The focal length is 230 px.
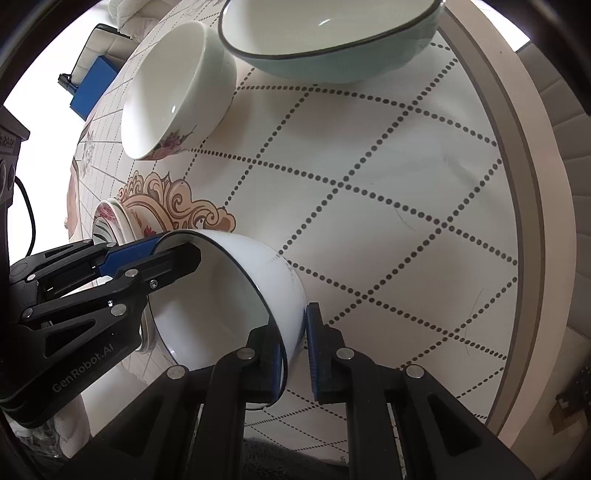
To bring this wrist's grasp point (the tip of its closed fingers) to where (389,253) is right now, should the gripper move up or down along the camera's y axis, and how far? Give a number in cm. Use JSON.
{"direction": "up", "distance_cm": 3.5}

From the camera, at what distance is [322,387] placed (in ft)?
0.219

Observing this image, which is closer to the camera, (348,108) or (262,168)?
(348,108)

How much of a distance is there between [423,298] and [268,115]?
0.495 ft

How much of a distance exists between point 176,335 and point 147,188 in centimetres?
16.7

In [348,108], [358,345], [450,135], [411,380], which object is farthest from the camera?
[358,345]

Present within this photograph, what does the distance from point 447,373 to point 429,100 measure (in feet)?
0.553

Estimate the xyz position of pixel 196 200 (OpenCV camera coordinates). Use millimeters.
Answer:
(-82, -43, 176)

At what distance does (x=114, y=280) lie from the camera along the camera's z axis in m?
0.083

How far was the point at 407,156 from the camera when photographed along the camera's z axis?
0.103 metres

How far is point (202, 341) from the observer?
0.151 meters

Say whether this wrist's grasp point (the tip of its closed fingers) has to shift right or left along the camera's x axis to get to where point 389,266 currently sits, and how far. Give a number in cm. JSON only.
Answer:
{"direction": "right", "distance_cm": 5.2}

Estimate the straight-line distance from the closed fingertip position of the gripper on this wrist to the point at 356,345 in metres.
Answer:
0.048

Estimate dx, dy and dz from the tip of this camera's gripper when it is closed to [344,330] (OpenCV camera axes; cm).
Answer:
(3.2, 1.5, 0.9)

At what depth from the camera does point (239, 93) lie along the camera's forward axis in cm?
13.9

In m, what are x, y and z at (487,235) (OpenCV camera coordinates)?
(0.104, -0.009, 0.090)

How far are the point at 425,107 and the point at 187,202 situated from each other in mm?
193

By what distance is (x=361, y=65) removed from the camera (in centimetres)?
6.4

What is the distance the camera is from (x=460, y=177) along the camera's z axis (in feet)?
0.300

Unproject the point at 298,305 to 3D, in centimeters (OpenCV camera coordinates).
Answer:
(0.2, 2.8, 11.5)

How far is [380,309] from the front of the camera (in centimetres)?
12.6

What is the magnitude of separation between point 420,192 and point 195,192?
6.57 inches

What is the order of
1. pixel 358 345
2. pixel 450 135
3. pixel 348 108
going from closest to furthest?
1. pixel 450 135
2. pixel 348 108
3. pixel 358 345

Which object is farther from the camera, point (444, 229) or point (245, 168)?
point (245, 168)

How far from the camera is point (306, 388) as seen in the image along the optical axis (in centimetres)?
16.3

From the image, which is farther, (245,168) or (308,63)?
(245,168)

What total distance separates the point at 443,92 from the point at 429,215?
0.074 metres
